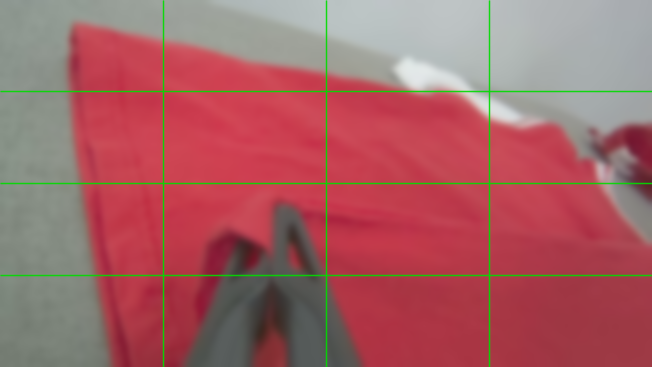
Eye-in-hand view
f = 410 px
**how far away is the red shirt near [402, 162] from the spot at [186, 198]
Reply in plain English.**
The distance is about 0.143 m.

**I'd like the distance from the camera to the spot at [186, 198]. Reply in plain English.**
Maybe 0.149 m.

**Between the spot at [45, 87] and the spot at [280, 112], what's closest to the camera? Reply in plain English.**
The spot at [45, 87] is closest.

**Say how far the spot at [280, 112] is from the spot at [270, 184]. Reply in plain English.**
approx 0.054 m

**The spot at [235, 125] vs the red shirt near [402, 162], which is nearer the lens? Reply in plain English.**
Going with the spot at [235, 125].

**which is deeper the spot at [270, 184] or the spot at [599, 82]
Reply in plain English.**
The spot at [599, 82], I'd say.

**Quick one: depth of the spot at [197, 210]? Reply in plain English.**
I'd say 0.148 m.

